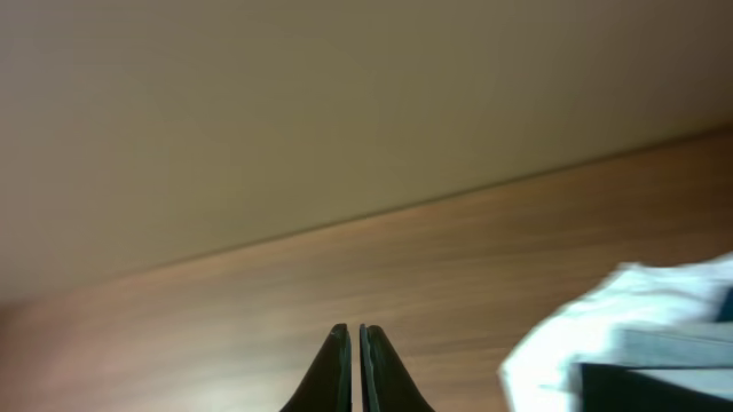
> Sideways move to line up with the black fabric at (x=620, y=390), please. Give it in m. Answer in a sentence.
The horizontal offset in the image from the tool tip to the black fabric at (x=620, y=390) is 0.245 m right.
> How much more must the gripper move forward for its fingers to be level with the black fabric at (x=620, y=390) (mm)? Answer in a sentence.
Along the tool axis, the black fabric at (x=620, y=390) sits beyond the tool tip by 177 mm.
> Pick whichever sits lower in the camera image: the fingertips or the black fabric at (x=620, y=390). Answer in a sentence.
The black fabric at (x=620, y=390) is lower in the camera image.
